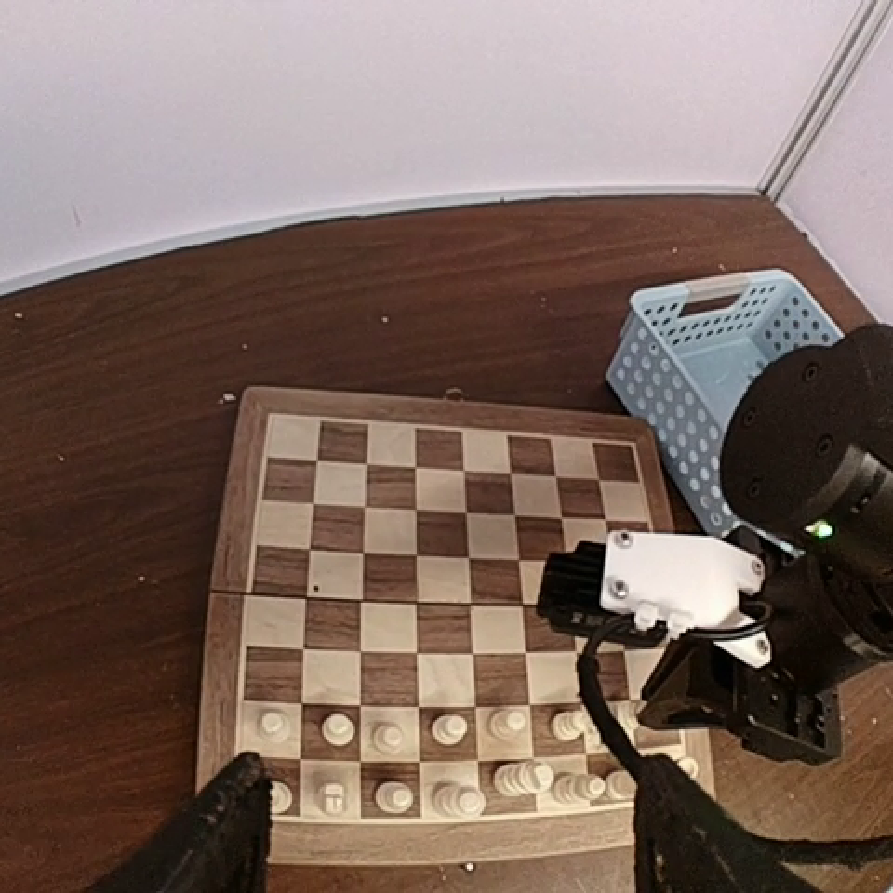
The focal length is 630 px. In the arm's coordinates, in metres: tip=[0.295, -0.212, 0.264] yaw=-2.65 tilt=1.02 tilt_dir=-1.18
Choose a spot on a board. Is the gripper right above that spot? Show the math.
Board: at (391, 525)
Going straight down, the gripper lands at: (374, 816)
Offset right in the image ≈ 0.001 m
Offset up in the image ≈ 0.165 m
Image right, in the arm's axes = (cos(yaw), sin(yaw)) = (cos(-2.65), sin(-2.65)) = (-0.882, -0.472)
Image up, in the arm's axes = (-sin(yaw), cos(yaw)) = (0.472, -0.882)
Move = offset right × image right + offset up × image up = 0.001 × (-0.882, -0.472) + 0.165 × (0.472, -0.882) = (0.077, -0.146) m
Target = tip + move = (0.295, -0.212) + (0.077, -0.146) = (0.372, -0.358) m
Length of the move = √(0.077² + (-0.146)²) = 0.165 m
Lined up (within 0.02 m)? 0.165 ≥ 0.02, so no
